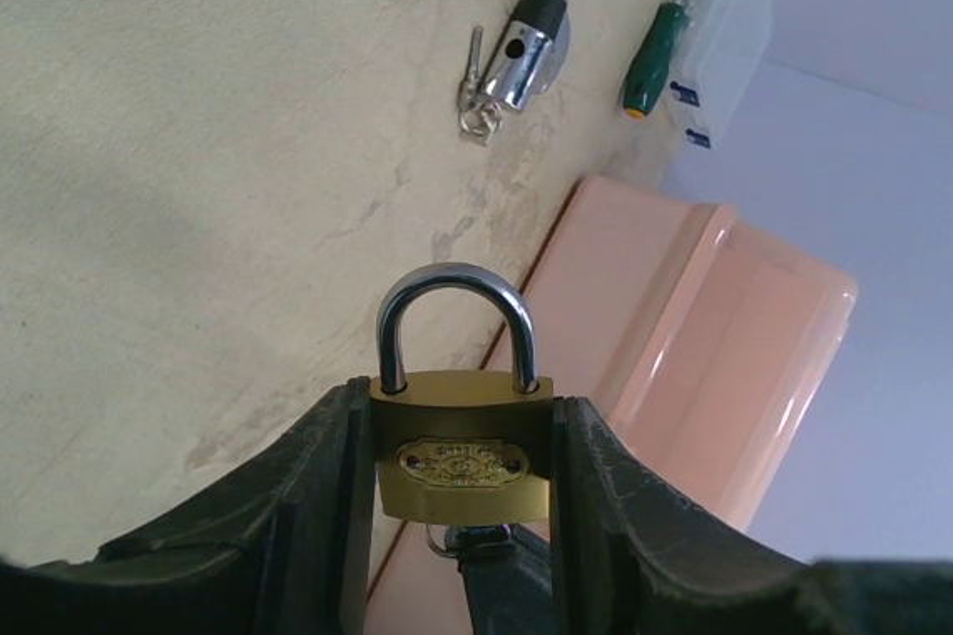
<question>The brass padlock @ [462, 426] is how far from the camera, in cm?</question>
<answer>13.1 cm or so.</answer>
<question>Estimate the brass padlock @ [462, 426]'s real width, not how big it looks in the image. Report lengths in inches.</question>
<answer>Approximately 1.3 in.</answer>
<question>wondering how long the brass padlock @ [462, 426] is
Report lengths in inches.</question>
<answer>Roughly 1.9 in at its longest.</answer>
